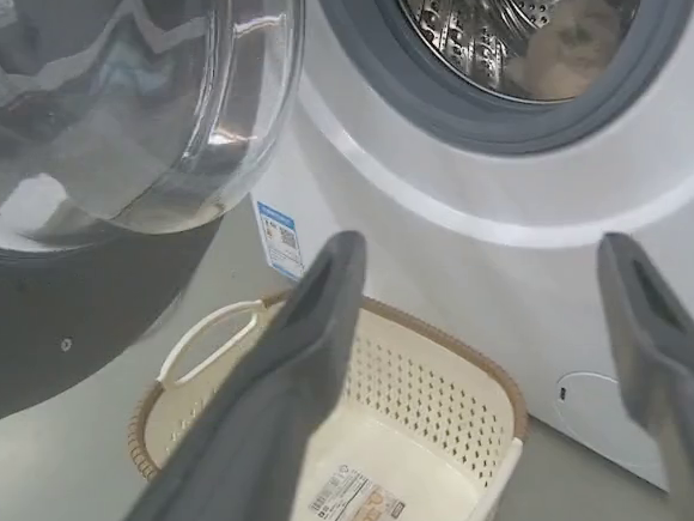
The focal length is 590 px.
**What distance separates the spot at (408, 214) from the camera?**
Around 56.9 cm.

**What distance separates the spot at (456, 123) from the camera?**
Around 49.3 cm.

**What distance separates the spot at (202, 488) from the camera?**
Around 6.8 cm.

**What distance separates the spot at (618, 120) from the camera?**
Around 38.2 cm.

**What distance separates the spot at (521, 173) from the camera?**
Around 46.5 cm.

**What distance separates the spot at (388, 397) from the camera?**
Around 63.6 cm.

